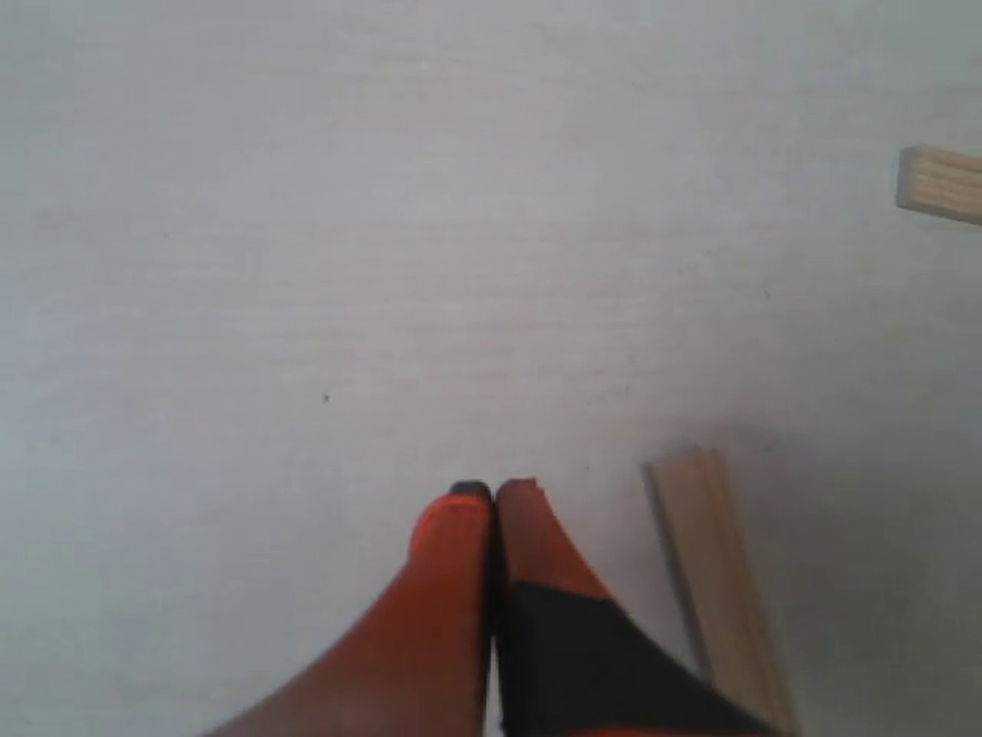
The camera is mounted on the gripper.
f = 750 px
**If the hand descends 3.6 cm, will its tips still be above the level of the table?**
yes

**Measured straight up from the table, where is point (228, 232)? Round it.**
0 cm

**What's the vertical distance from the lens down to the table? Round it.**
20 cm

